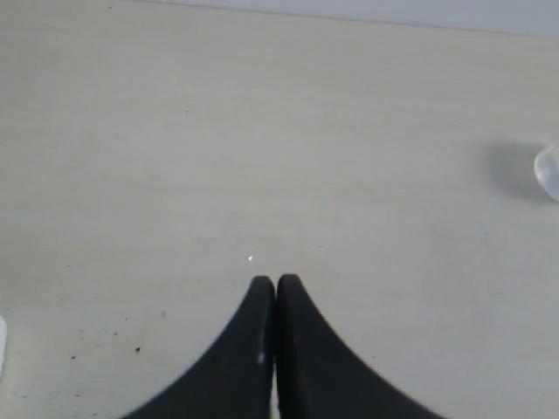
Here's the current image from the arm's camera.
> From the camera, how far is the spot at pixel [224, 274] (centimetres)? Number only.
37
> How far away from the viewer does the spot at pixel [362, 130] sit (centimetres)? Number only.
47
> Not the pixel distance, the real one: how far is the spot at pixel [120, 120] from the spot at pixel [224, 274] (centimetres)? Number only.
19
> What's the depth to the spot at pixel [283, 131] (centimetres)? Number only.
45
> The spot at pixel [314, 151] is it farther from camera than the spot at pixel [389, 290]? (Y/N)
Y
